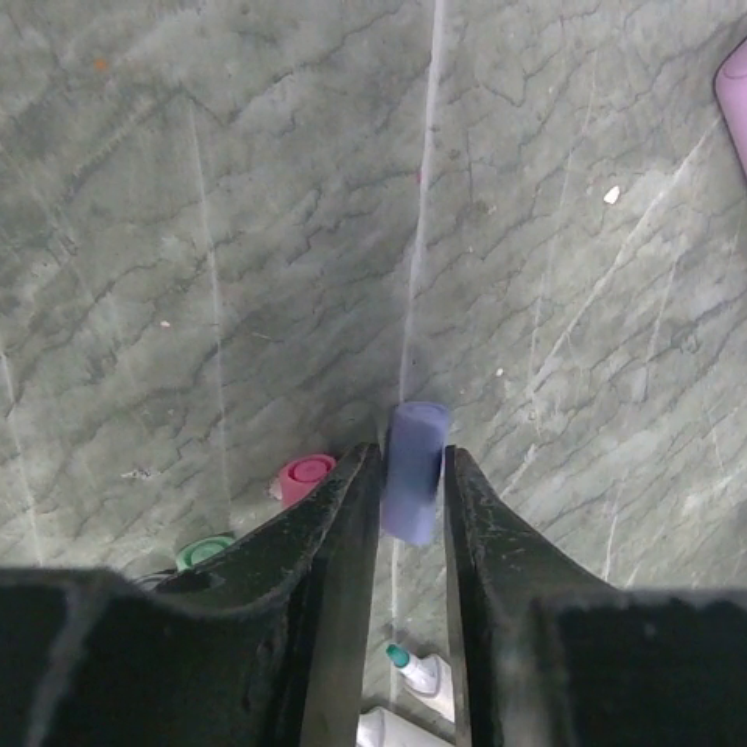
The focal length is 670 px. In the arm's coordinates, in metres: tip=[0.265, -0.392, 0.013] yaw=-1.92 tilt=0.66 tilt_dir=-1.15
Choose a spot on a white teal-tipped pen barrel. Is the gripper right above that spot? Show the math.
White teal-tipped pen barrel: pixel (425, 673)
Going straight down, the gripper lands at: (413, 456)
Offset right in the picture: about 0.006 m
Offset up in the picture: about -0.075 m
Picture right, in the arm's axes = (cos(yaw), sin(yaw)) = (cos(-1.92), sin(-1.92)) = (-0.342, -0.940)
Picture up, in the arm's axes = (-sin(yaw), cos(yaw)) = (0.940, -0.342)
Move = offset right * picture right + offset up * picture up = 0.006 * (-0.342, -0.940) + (-0.075) * (0.940, -0.342) = (-0.073, 0.020) m
Target = tip + move = (0.265, -0.392) + (-0.073, 0.020) = (0.192, -0.372) m
Length of the move = sqrt((-0.073)^2 + 0.020^2) = 0.076 m
Lined up (within 0.02 m)? 0.076 >= 0.02, so no
